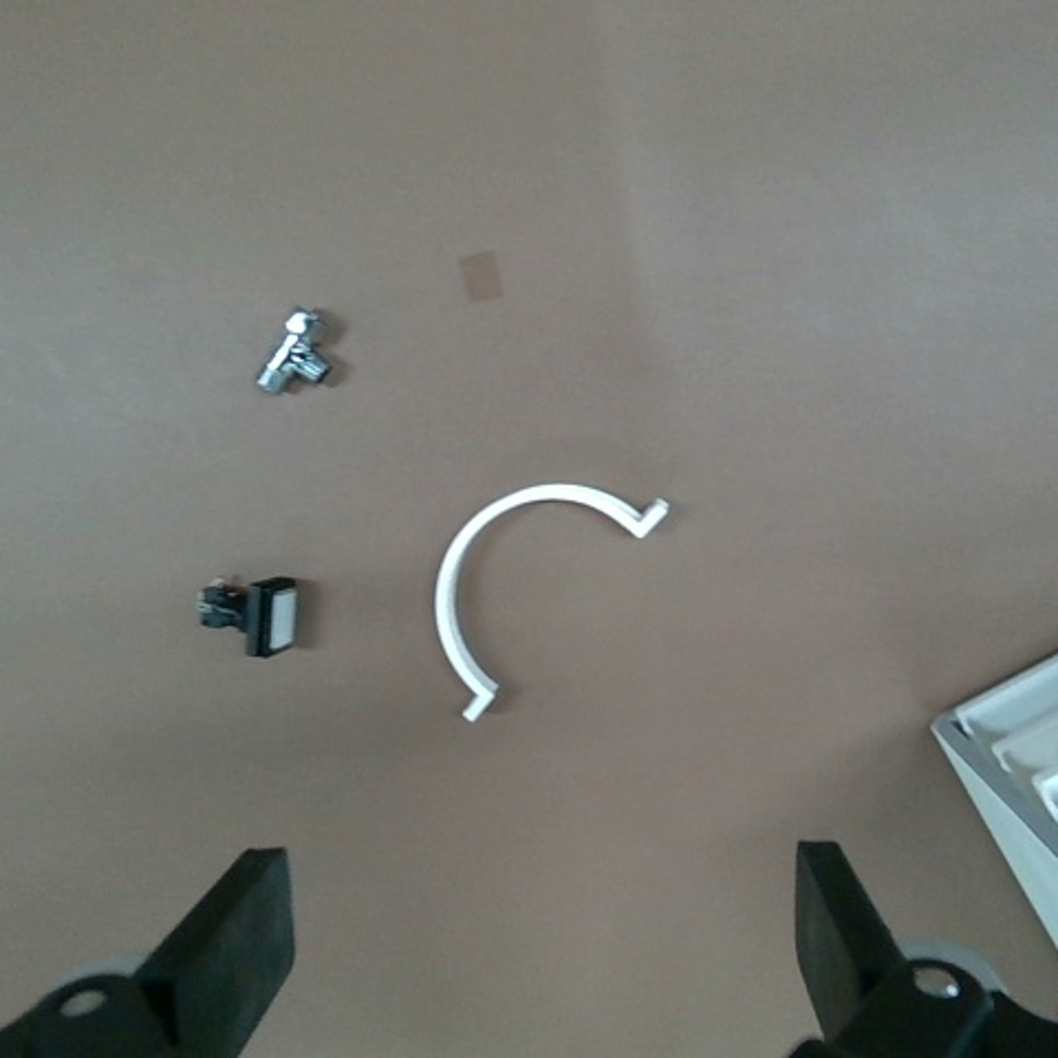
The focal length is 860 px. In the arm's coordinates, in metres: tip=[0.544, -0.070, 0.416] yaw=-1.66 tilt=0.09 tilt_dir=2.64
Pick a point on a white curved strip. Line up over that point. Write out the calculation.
White curved strip: pixel (635, 523)
Spot straight below the gripper: (608, 527)
Offset right in the image ≈ 0.018 m
Offset up in the image ≈ 0.005 m
Image right, in the arm's axes = (cos(yaw), sin(yaw)) = (cos(-1.66), sin(-1.66)) = (-0.089, -0.996)
Image up, in the arm's axes = (-sin(yaw), cos(yaw)) = (0.996, -0.089)
Move = offset right * image right + offset up * image up = 0.018 * (-0.089, -0.996) + 0.005 * (0.996, -0.089) = (0.003, -0.018) m
New position = tip + move = (0.544, -0.070) + (0.003, -0.018) = (0.547, -0.088) m
Length of the move = sqrt(0.003^2 + (-0.018)^2) = 0.018 m
Lined up before the move (within 0.02 m)? 0.018 < 0.02, so yes
